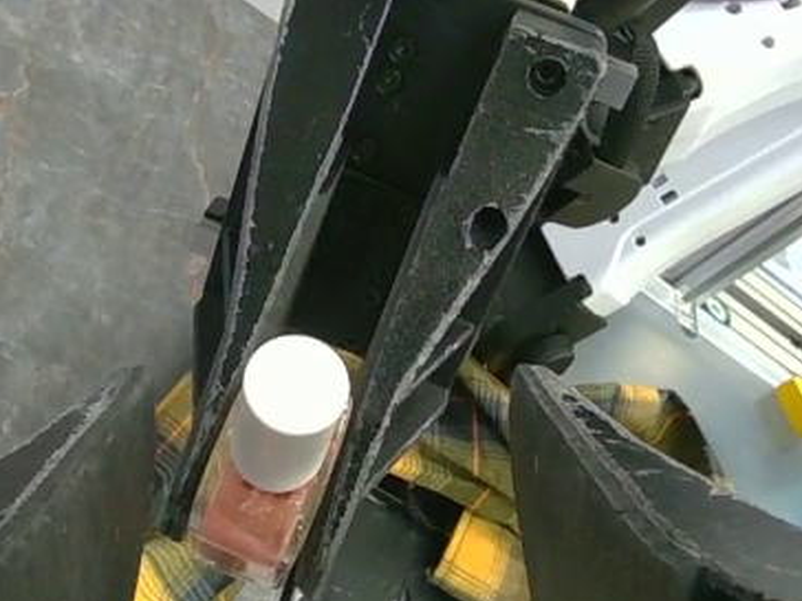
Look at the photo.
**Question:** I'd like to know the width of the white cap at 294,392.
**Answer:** I'd estimate 1.5 cm.

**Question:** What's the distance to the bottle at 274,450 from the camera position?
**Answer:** It's about 14.2 cm away.

